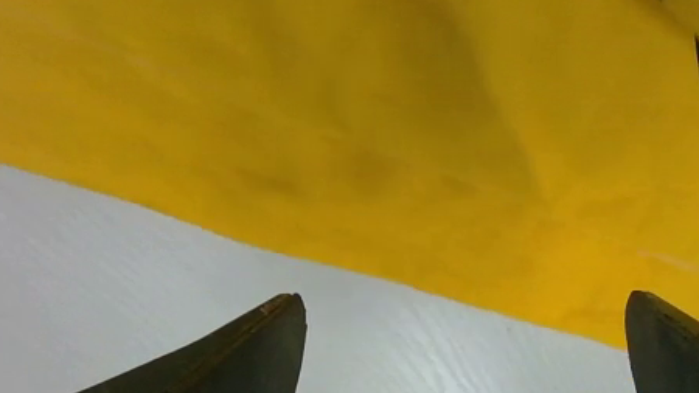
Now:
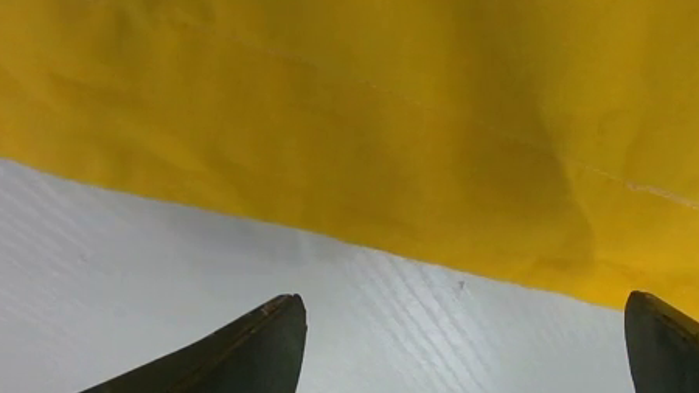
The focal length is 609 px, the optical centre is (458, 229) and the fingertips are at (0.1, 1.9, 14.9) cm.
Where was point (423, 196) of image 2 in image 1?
[446, 245]
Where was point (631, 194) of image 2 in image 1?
[637, 257]
